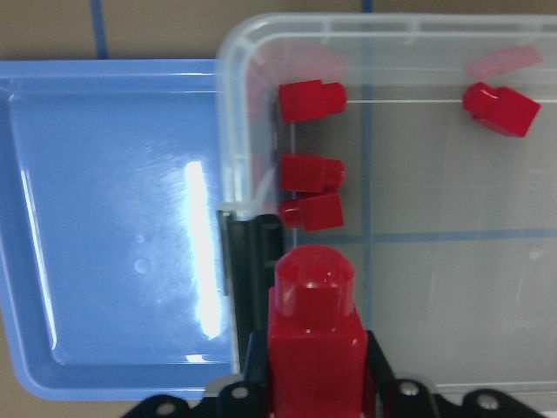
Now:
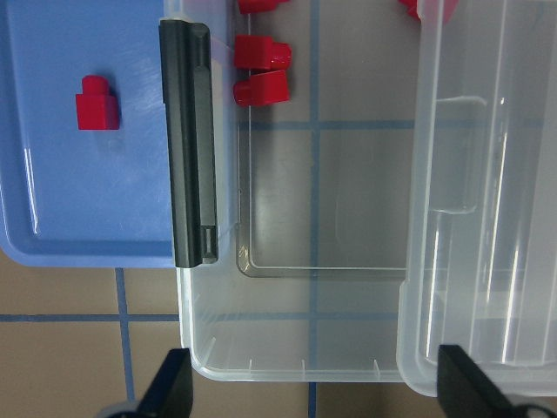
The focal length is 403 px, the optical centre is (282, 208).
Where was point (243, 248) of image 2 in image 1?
hidden
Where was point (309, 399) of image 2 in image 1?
out of view
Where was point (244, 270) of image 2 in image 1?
hidden
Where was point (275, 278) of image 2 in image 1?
hidden
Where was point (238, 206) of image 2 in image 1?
hidden
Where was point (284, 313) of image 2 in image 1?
out of view
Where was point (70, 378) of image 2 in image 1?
out of view
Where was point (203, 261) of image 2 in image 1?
out of view
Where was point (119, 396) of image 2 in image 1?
out of view
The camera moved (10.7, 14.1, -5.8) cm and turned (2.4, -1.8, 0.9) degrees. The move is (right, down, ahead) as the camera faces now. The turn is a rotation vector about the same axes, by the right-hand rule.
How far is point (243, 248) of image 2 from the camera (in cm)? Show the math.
Same point in image 1: hidden, so can't triangulate
Depth ~ 48.4 cm
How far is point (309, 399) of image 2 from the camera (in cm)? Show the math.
Same point in image 1: out of view, so can't triangulate
Depth ~ 53.1 cm
